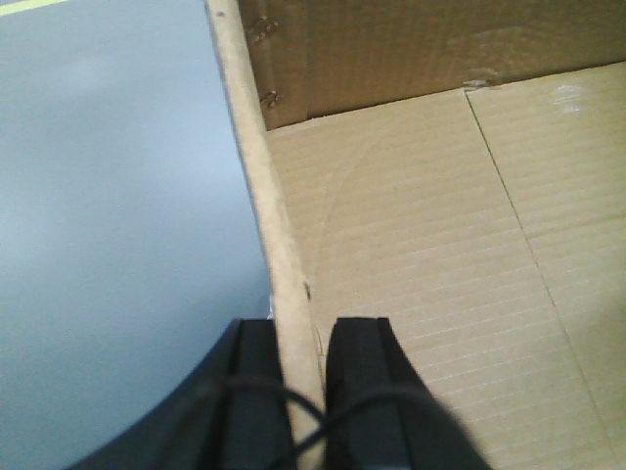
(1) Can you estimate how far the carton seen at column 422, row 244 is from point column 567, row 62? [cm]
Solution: 16.7
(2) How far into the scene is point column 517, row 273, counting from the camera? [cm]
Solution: 30.0
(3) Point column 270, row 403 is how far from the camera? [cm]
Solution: 8.3
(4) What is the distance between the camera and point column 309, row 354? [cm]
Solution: 9.9
